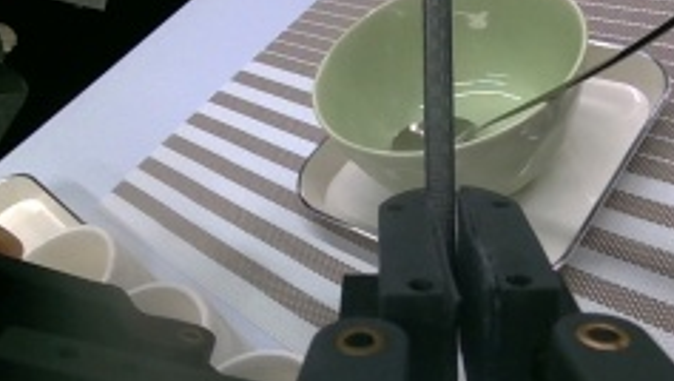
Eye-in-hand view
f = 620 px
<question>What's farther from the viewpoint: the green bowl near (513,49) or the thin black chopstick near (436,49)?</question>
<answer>green bowl</answer>
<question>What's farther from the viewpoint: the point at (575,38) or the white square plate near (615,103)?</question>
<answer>white square plate near (615,103)</answer>
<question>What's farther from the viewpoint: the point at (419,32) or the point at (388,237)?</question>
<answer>point at (419,32)</answer>
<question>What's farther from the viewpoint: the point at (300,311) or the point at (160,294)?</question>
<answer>point at (300,311)</answer>
